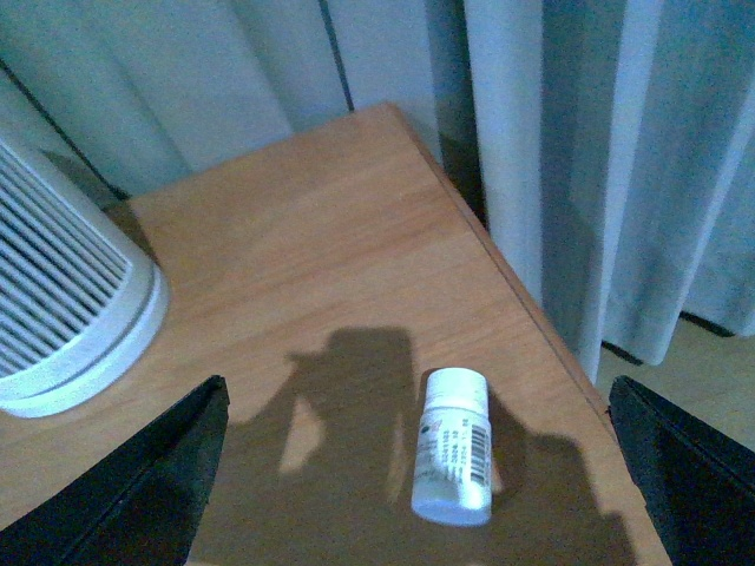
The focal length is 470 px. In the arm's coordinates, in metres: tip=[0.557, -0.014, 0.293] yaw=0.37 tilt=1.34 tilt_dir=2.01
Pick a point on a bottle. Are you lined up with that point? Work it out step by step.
Bottle: pixel (454, 458)
Going straight down, the gripper lands at: (482, 560)
Offset right in the picture: about -0.002 m
Offset up in the picture: about 0.026 m
Picture right, in the arm's axes = (cos(yaw), sin(yaw)) = (cos(0.37), sin(0.37)) = (0.932, 0.362)
Picture up, in the arm's axes = (-sin(yaw), cos(yaw)) = (-0.362, 0.932)
Move = offset right * picture right + offset up * picture up = -0.002 * (0.932, 0.362) + 0.026 * (-0.362, 0.932) = (-0.011, 0.024) m
Target = tip + move = (0.557, -0.014) + (-0.011, 0.024) = (0.546, 0.010) m
Length of the move = sqrt((-0.011)^2 + 0.024^2) = 0.026 m
Lined up (within 0.02 m)? 0.026 >= 0.02, so no
